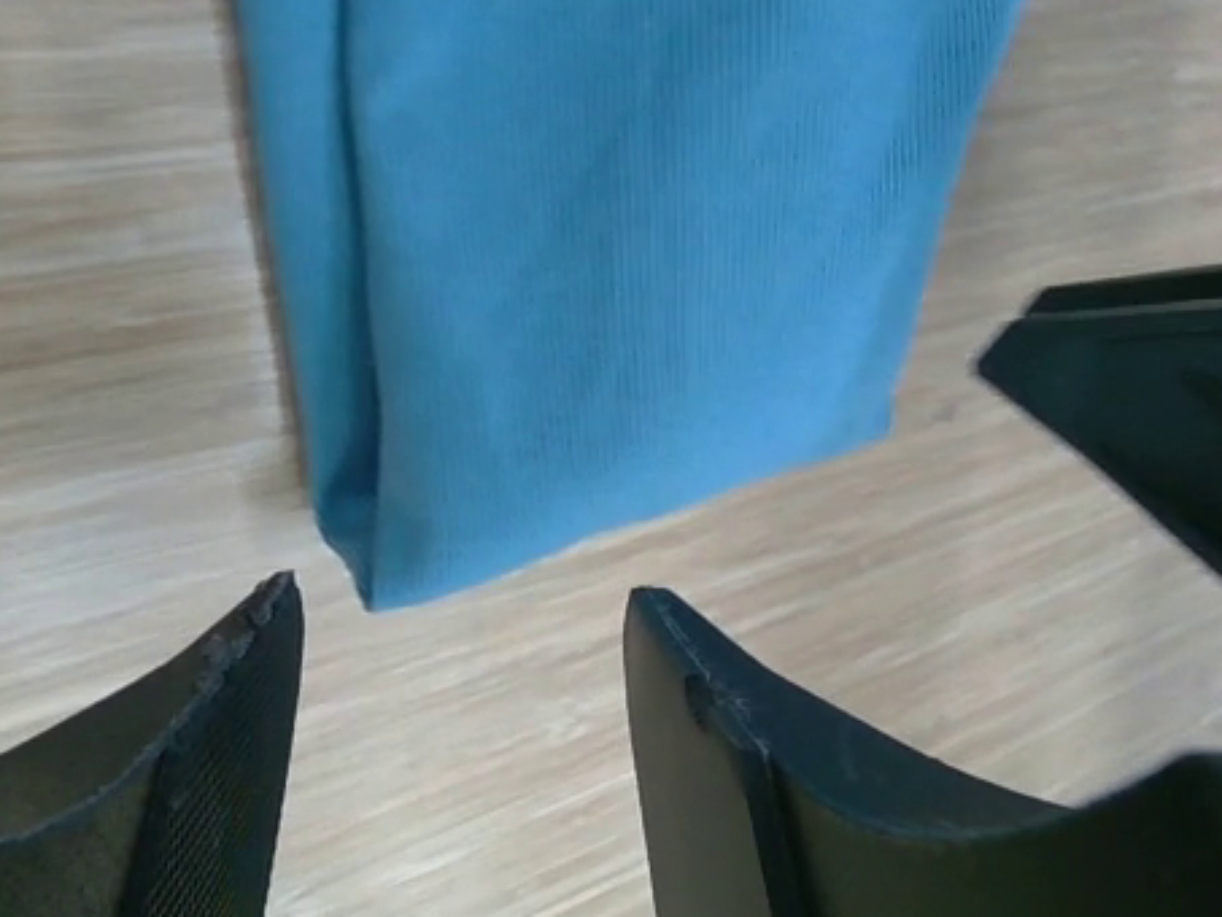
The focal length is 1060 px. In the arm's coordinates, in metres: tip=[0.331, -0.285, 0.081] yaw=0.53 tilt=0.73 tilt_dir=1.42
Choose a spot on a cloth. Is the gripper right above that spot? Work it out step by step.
Cloth: pixel (619, 84)
Spot straight below the gripper: (316, 474)
Error right in the image ≈ 0.051 m
Error up in the image ≈ 0.070 m
Image right, in the arm's axes = (cos(yaw), sin(yaw)) = (cos(0.53), sin(0.53)) = (0.863, 0.506)
Image up, in the arm's axes = (-sin(yaw), cos(yaw)) = (-0.506, 0.863)
Move = error right * image right + error up * image up = 0.051 * (0.863, 0.506) + 0.070 * (-0.506, 0.863) = (0.009, 0.086) m
New position = tip + move = (0.331, -0.285) + (0.009, 0.086) = (0.340, -0.199) m
Distance to move = sqrt(0.009^2 + 0.086^2) = 0.086 m
Lined up (within 0.02 m)? 0.086 >= 0.02, so no
